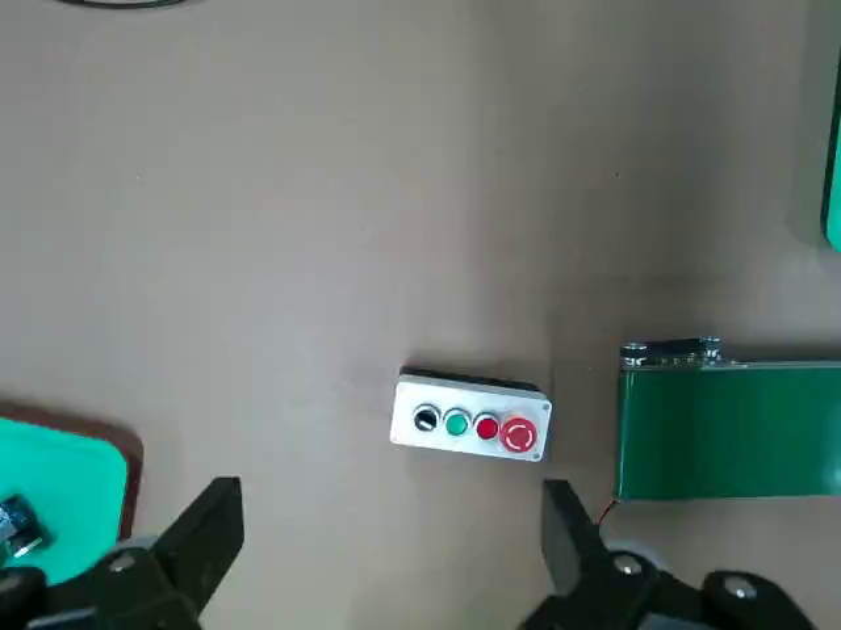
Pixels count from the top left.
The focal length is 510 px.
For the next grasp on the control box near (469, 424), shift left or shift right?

right

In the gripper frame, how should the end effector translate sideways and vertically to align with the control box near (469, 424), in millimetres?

52 mm right and 108 mm down

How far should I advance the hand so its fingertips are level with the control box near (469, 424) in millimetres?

roughly 383 mm

